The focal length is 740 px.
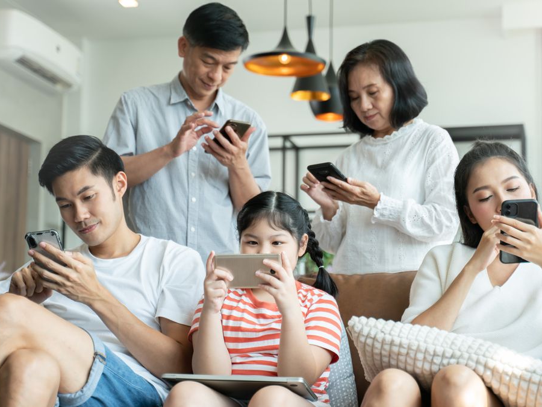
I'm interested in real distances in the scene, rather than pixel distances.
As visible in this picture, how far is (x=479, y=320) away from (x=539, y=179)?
3.82 meters

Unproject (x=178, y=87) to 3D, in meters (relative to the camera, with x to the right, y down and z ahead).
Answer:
(-0.32, -0.41, 2.62)

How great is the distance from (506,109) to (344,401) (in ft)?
13.3

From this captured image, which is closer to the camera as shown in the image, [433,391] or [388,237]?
[433,391]

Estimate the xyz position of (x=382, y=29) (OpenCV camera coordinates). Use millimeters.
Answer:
(864, -1353, 5759)

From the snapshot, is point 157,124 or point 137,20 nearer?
point 157,124

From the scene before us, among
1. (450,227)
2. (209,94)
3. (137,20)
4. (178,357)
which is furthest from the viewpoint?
(137,20)

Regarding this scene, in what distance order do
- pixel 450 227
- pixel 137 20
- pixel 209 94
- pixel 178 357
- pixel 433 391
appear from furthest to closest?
pixel 137 20, pixel 209 94, pixel 450 227, pixel 178 357, pixel 433 391

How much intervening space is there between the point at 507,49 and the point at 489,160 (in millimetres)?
3876

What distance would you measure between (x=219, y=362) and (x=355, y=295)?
572 mm

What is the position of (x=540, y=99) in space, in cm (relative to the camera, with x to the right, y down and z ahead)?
(196, -76, 536)

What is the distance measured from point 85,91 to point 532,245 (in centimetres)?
514

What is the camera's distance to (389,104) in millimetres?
2344

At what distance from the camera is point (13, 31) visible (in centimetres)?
497

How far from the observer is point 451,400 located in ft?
4.38

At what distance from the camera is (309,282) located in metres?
2.12

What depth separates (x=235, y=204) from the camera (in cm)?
253

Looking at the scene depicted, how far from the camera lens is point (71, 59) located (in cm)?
562

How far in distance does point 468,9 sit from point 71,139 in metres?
4.11

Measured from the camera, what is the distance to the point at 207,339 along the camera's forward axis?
1.66m

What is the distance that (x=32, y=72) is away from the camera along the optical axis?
17.6 ft

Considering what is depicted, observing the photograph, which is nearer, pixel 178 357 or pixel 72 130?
pixel 178 357

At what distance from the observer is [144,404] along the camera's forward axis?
5.63ft
